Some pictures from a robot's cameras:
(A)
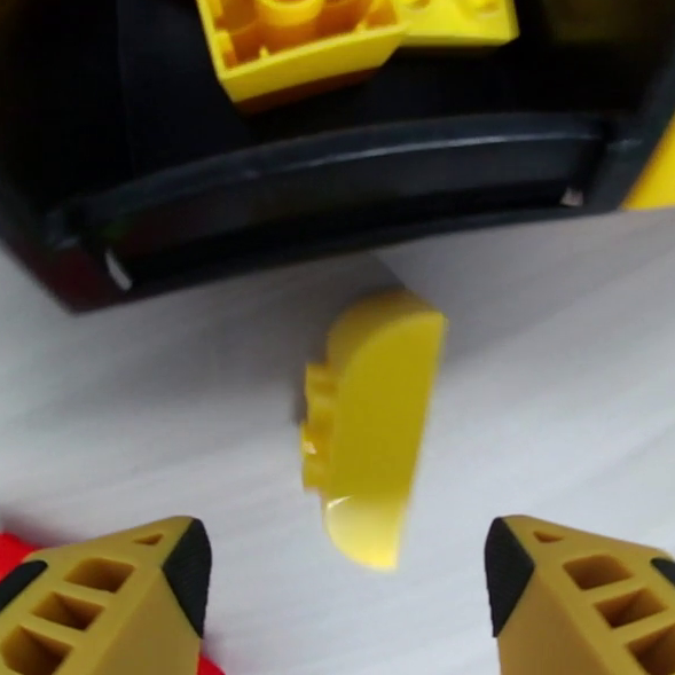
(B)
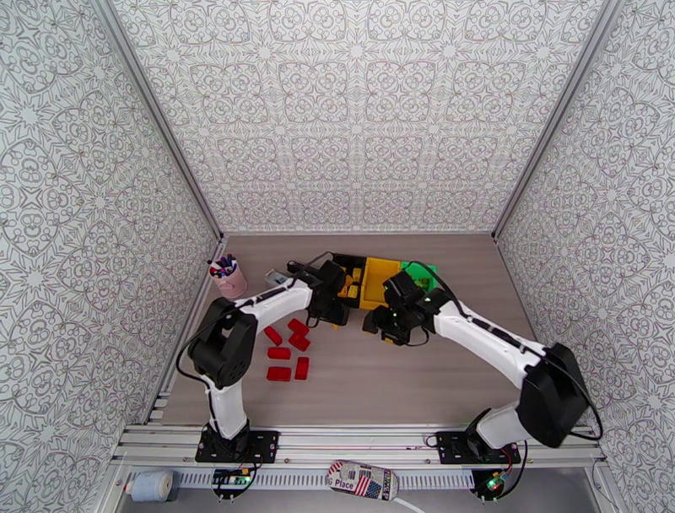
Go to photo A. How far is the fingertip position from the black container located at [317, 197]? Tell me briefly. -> My estimate: 2.7 inches.
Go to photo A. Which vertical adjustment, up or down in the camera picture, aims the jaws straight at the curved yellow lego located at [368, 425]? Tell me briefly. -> Direction: up.
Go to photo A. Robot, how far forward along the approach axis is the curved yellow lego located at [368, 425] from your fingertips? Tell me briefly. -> 0.6 inches forward.
